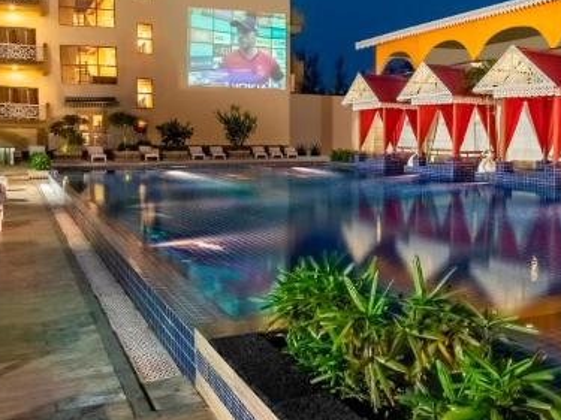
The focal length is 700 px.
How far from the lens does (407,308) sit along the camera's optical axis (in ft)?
12.1

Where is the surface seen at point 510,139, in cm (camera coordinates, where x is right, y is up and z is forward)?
(628, 190, 1947)

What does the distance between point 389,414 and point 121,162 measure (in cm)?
2709

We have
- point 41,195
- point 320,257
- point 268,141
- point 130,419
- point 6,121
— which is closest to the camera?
point 130,419

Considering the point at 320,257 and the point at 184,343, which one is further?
the point at 320,257

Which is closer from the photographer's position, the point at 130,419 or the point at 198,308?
the point at 130,419

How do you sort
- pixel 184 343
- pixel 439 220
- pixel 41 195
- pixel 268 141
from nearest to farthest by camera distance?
pixel 184 343 → pixel 439 220 → pixel 41 195 → pixel 268 141

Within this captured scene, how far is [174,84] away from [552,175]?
20478mm

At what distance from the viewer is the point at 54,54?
102ft

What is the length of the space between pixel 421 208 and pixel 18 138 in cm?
2227

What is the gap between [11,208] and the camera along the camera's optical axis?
14.4 m

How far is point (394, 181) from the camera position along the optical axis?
20.3 metres

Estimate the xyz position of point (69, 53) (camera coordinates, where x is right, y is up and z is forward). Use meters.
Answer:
(-9.49, 7.02, 31.62)

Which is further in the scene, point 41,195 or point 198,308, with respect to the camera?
point 41,195

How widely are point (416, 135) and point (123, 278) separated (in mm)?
17510

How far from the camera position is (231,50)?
34758mm

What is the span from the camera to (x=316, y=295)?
4.06 metres

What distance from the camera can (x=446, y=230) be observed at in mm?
10593

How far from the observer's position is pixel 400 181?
20.2m

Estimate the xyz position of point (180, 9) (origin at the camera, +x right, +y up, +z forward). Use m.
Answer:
(-4.78, 9.46, 33.61)

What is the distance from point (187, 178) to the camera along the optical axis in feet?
71.9

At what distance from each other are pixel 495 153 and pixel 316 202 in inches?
324

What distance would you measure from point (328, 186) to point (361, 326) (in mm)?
15155
